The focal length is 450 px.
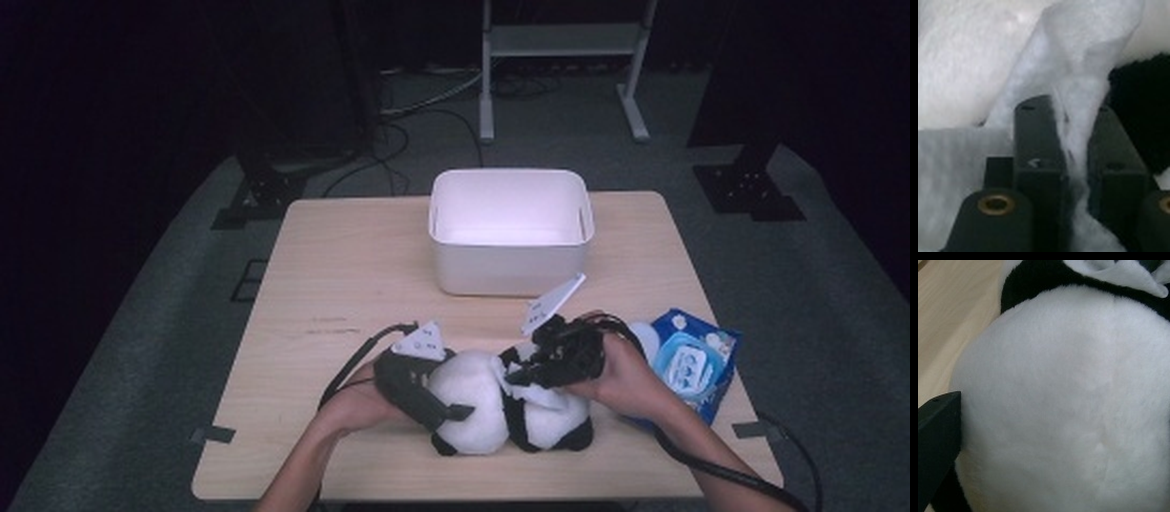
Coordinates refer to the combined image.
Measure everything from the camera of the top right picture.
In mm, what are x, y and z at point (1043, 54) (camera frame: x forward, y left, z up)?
(111, 0, 18)

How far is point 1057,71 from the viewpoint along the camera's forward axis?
109 mm

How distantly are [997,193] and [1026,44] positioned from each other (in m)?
0.052

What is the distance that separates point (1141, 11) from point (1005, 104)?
4.4cm

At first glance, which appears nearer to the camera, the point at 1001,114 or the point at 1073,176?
the point at 1073,176

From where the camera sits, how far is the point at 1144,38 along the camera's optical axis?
0.121 metres

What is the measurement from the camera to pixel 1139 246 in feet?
0.258

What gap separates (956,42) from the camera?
5.55 inches

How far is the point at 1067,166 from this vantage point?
0.088 meters

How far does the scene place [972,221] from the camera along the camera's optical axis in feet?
0.221

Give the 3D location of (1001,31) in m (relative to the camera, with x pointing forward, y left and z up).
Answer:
(0.130, 0.013, 0.028)

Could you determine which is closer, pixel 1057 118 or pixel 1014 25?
pixel 1057 118

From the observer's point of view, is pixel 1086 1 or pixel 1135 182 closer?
pixel 1135 182

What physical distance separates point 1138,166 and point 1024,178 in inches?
0.80

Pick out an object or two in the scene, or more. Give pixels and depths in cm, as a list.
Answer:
- crumpled white wipe [1073,46]: 11.1 cm

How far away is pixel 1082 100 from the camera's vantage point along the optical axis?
0.098 metres

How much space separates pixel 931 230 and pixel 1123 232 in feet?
0.129

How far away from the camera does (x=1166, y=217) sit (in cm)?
7.0
